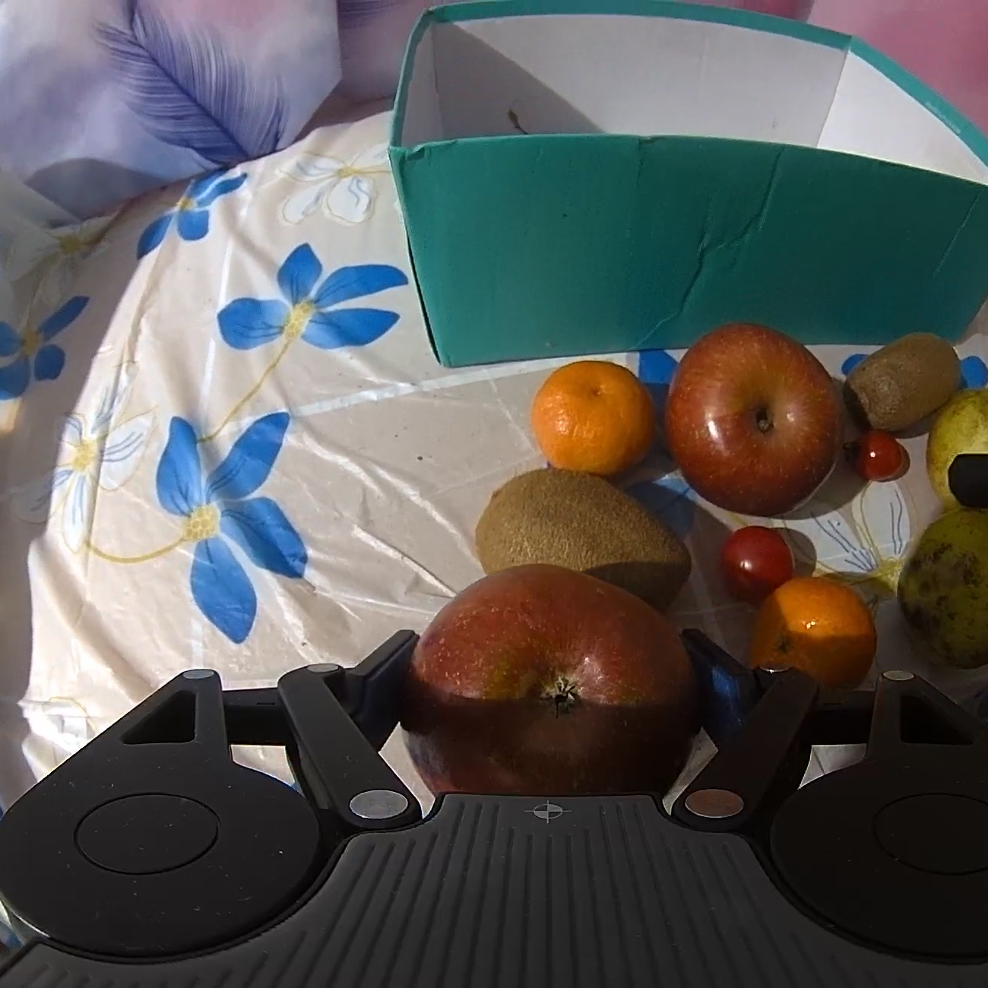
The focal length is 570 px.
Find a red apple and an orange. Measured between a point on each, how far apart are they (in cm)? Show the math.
Red apple: at (546, 684), depth ≈ 10.3 cm
Orange: at (592, 413), depth ≈ 19.0 cm
Offset in the image plane ≈ 6.6 cm
Depth offset = 19.0 - 10.3 = 8.7 cm
Distance = sqrt(offset in the image plane^2 + depth offset^2) = sqrt(6.6^2 + 8.7^2) = 10.9 cm
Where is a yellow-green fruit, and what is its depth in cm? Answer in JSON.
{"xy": [972, 584], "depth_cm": 14.0}
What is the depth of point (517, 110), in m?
0.307
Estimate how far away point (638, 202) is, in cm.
16.9
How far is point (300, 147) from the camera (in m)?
0.337
